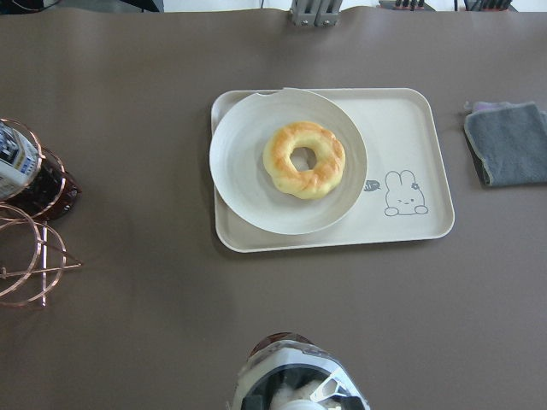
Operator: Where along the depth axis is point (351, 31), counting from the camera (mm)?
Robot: 602 millimetres
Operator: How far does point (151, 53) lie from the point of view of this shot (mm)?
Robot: 549 millimetres
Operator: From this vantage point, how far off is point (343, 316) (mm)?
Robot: 476 millimetres
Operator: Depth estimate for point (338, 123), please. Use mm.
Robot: 533 millimetres
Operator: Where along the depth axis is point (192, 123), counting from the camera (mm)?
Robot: 525 millimetres
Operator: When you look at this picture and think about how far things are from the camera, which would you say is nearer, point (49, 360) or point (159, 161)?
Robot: Point (49, 360)
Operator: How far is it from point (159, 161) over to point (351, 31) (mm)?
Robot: 350 millimetres
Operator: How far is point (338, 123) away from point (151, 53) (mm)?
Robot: 274 millimetres
